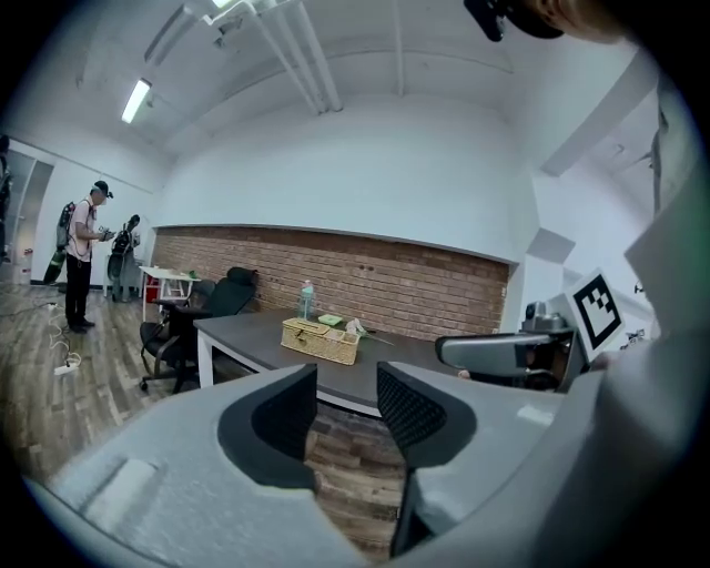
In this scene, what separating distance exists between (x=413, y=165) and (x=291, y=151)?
118.4 centimetres

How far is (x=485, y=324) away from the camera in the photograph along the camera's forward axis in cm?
106.8

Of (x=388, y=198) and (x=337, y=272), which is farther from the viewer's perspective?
(x=337, y=272)

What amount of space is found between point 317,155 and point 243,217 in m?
0.932

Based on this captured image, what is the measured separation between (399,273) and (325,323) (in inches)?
25.71

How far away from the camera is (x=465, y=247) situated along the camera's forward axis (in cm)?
101.1

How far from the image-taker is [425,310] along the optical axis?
3.847ft

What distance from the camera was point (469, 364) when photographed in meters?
0.123

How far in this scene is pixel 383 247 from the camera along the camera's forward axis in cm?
126.4

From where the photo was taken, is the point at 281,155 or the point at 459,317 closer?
the point at 459,317

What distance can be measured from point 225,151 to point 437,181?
271.8cm

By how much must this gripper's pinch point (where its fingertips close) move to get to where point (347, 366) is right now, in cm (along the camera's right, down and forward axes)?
(-3.2, 26.7, 48.1)

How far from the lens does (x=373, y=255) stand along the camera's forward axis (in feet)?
4.189

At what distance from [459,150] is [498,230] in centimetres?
73.5

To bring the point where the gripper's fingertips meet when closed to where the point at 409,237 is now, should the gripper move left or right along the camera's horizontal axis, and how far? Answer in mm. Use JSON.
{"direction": "right", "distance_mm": 373}

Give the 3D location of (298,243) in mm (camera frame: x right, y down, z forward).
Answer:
(-489, -341, 1420)

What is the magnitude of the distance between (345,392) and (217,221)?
212.0cm

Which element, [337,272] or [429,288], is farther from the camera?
[337,272]

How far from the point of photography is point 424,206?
1.080m

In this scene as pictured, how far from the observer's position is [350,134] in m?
1.239

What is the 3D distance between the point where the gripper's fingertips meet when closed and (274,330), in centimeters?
83.3

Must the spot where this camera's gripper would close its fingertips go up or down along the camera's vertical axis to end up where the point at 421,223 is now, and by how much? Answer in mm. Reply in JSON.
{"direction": "up", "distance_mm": 460}

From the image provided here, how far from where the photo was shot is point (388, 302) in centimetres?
123.2

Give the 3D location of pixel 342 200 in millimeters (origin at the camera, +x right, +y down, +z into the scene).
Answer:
(-92, -631, 1212)

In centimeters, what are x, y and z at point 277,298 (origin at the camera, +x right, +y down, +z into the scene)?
(-69.0, 15.4, 143.3)
